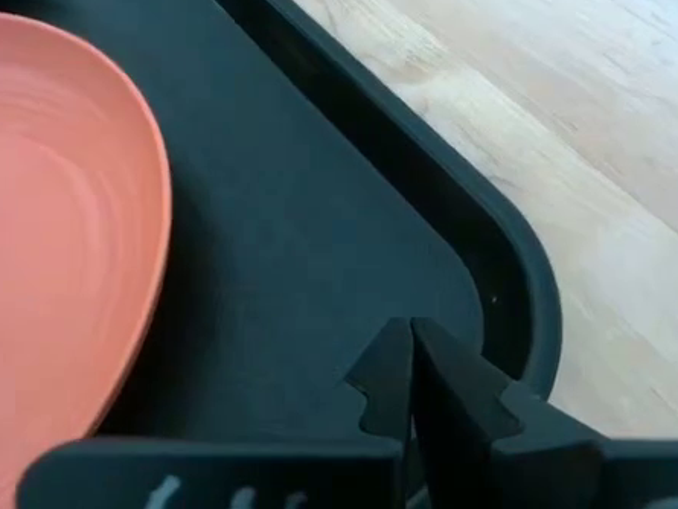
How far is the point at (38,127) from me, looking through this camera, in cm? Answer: 21.7 cm
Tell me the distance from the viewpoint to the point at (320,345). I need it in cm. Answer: 17.7 cm
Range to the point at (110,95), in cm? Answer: 20.4 cm
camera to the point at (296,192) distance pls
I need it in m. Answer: 0.209 m
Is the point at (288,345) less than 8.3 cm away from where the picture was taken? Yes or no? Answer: no
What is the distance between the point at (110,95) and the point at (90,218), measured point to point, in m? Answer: 0.052 m
